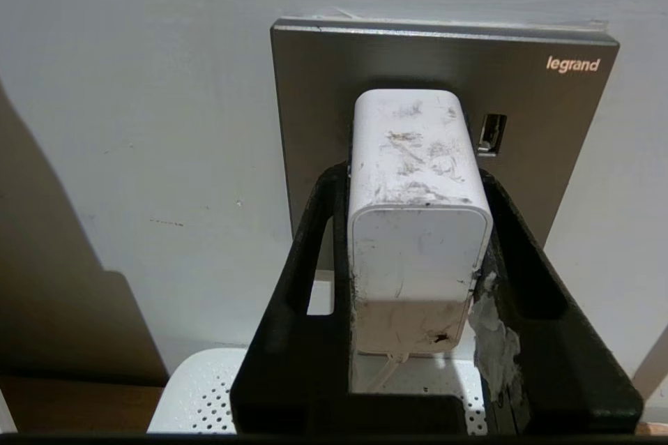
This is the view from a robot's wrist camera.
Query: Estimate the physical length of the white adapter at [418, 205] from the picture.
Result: 7.0 cm
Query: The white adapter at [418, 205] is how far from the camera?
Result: 9.2 cm
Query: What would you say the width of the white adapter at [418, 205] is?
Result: 3.0 cm
